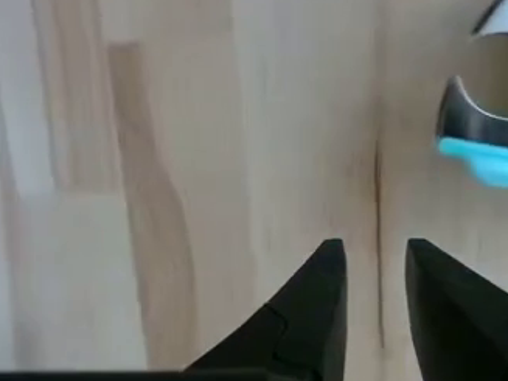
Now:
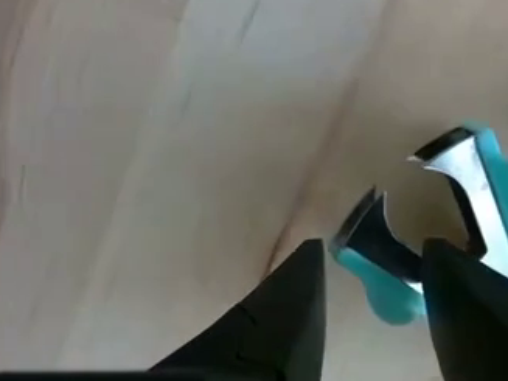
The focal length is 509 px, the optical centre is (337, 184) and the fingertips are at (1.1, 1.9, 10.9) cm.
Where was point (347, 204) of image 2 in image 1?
[432, 106]
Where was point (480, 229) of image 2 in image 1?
out of view
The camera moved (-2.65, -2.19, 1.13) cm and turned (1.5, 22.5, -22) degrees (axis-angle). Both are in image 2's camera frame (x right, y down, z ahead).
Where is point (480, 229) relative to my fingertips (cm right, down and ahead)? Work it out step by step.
In image 1: out of view, so can't triangulate
Depth ≈ 11.6 cm
Right of the camera = (x - centre x) * depth / focal length = (480 - 337) * 11.6 / 509 = 3.3 cm
Down from the camera = (y - centre y) * depth / focal length = (229 - 184) * 11.6 / 509 = 1.0 cm
Offset = (right, down, depth) - fingertips = (3.3, 1.0, 11.6) - (1.1, 1.9, 10.9) = (2.2, -0.9, 0.7) cm
Would the fingertips close on that exact spot? maybe
